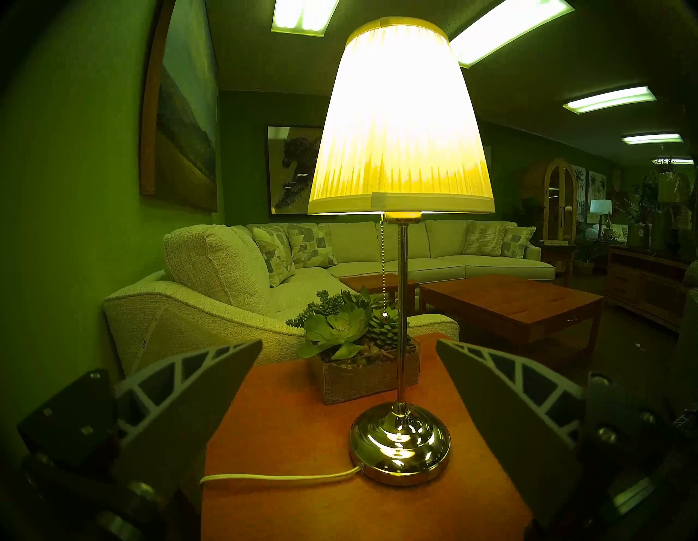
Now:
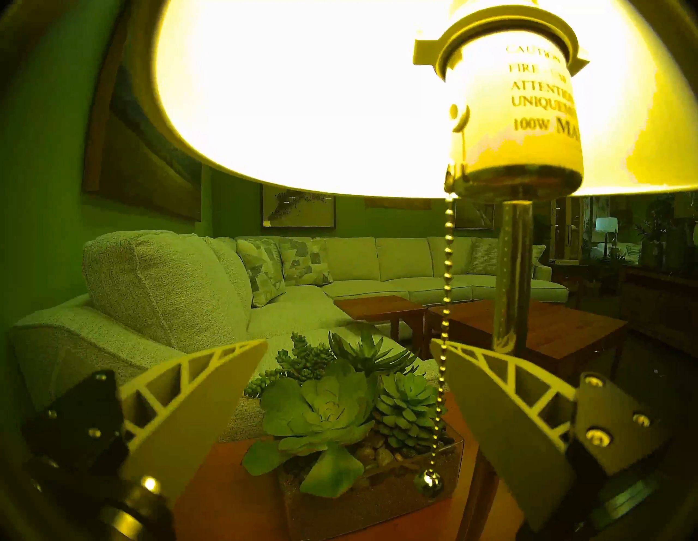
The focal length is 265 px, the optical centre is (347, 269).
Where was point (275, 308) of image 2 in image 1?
[289, 286]
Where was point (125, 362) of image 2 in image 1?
[207, 313]
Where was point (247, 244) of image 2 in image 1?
[261, 231]
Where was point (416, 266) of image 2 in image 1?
[413, 248]
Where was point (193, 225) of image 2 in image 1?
[210, 215]
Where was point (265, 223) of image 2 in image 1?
[273, 211]
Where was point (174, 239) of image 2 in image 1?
[224, 231]
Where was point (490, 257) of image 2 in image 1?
[484, 238]
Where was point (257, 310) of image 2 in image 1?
[274, 289]
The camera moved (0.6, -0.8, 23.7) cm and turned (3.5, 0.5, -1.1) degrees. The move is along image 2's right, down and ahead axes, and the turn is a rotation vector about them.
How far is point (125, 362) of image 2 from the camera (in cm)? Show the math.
In image 1: (207, 313)
Lens distortion: too large to triangulate
Depth by eye ≈ 35.0 cm
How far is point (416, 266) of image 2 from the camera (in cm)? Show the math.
In image 1: (413, 248)
Lens distortion: small
Without the rotation = (413, 248) rotated by (-3.5, -0.5, 1.1) degrees = (411, 265)
Shift in x = 411 − 416 = -5 px, too small to triangulate
Depth by eye ≈ 285.7 cm
